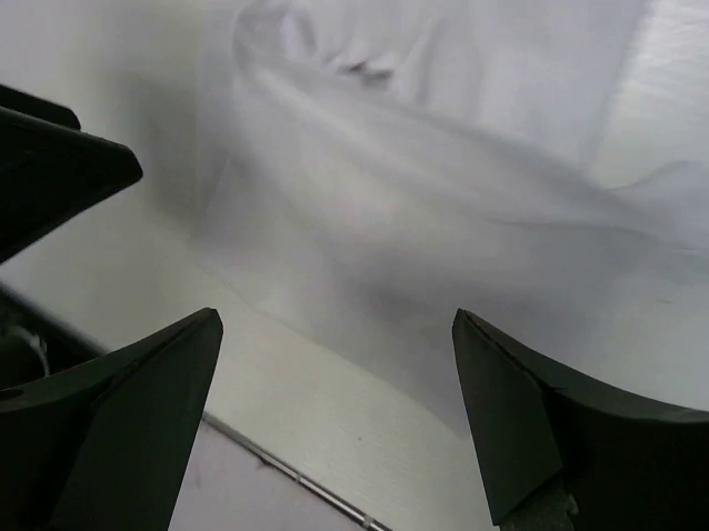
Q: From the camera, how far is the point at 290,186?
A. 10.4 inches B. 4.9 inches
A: A
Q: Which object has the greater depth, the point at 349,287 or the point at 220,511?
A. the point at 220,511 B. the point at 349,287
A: A
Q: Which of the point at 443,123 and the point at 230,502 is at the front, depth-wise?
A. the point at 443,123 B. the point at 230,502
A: A
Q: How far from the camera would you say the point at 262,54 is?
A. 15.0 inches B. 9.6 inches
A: B
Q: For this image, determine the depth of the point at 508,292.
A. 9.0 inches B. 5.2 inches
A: A
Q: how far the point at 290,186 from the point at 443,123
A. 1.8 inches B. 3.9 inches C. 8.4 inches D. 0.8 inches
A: B
